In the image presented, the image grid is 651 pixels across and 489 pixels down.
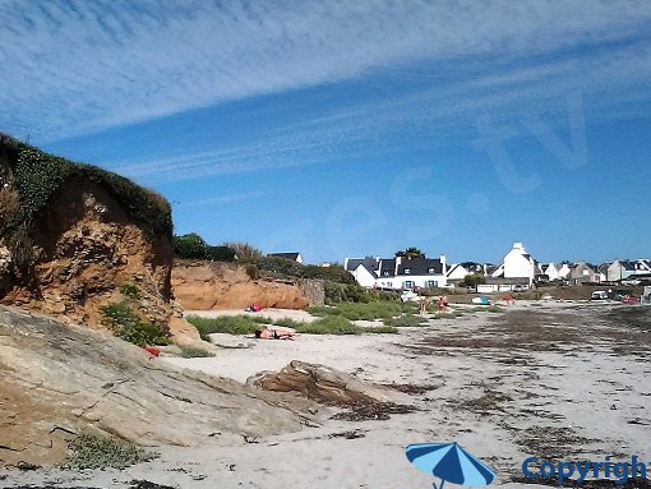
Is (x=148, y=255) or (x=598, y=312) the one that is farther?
(x=598, y=312)

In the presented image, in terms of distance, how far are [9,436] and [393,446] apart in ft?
14.6

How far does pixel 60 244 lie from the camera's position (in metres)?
13.3

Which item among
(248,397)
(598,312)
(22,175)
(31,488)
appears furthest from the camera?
(598,312)

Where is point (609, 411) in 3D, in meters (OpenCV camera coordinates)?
(4.86, 2.86, 10.64)

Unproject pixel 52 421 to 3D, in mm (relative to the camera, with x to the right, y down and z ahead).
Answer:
(-2980, 1941, 6659)

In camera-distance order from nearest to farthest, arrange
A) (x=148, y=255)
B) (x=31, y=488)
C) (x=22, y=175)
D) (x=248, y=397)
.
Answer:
(x=31, y=488), (x=248, y=397), (x=22, y=175), (x=148, y=255)

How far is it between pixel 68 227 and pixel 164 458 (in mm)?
8327

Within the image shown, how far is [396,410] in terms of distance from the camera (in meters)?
10.1

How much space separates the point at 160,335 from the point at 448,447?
34.1 ft

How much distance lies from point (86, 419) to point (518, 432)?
5.90m

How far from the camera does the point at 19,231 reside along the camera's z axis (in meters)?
11.6

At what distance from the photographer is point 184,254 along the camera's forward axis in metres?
33.9

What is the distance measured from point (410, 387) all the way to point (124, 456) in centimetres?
737

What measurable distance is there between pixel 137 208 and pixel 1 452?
34.5ft

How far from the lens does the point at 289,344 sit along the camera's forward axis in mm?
19845

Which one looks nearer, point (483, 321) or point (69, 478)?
point (69, 478)

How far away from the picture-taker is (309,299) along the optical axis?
42283 millimetres

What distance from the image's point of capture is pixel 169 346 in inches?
596

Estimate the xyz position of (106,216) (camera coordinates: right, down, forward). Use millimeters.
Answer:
(-5328, -681, 14965)

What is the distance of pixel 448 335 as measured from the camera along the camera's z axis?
28514 millimetres

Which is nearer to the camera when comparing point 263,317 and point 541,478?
point 541,478

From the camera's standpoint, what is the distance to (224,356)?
1516cm
